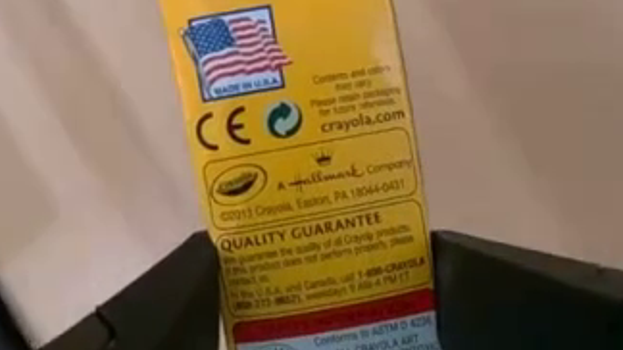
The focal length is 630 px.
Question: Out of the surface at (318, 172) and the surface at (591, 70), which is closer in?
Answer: surface at (318, 172)

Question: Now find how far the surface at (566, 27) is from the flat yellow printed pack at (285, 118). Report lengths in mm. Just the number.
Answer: 87

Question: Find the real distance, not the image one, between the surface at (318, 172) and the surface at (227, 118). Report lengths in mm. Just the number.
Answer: 16

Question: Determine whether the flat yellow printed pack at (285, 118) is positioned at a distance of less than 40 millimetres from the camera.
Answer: no

